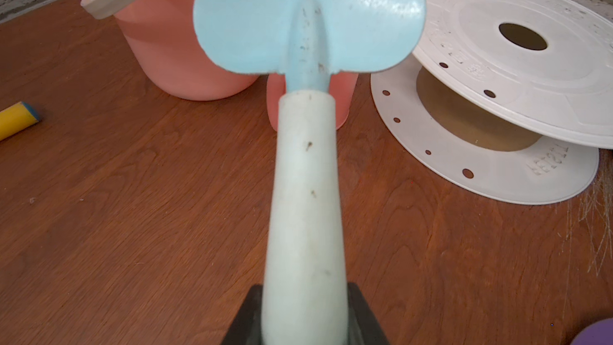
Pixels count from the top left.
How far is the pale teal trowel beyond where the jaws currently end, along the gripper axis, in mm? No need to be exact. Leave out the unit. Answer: 49
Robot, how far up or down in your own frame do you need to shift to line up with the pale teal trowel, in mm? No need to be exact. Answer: 84 up
